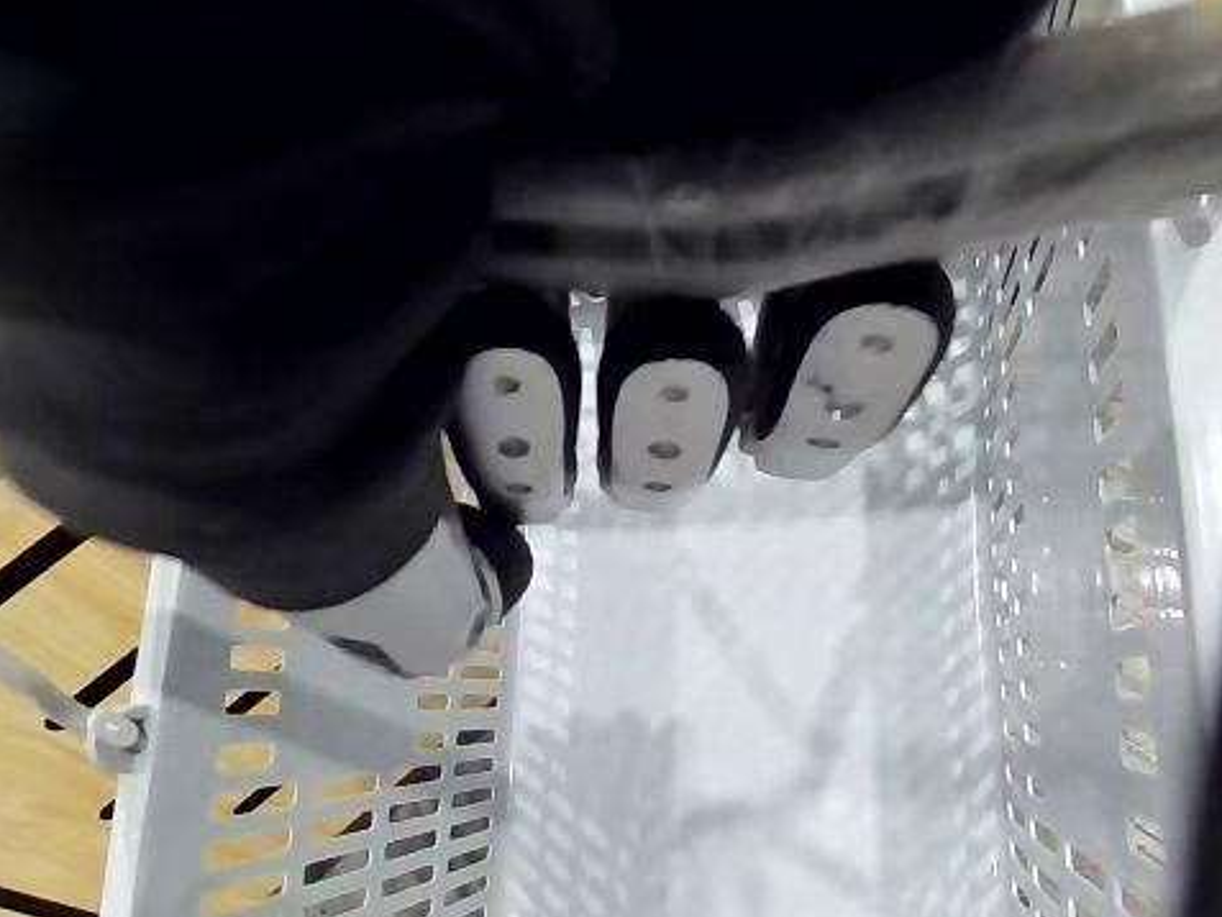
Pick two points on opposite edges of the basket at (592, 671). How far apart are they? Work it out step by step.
Real span ≈ 22.4 cm
Opposite edges: (139, 671), (1215, 671)
Span in the image = 1215 − 139 = 1076 px
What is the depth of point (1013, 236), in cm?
6.4
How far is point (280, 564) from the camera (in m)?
0.078
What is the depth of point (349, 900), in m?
0.278
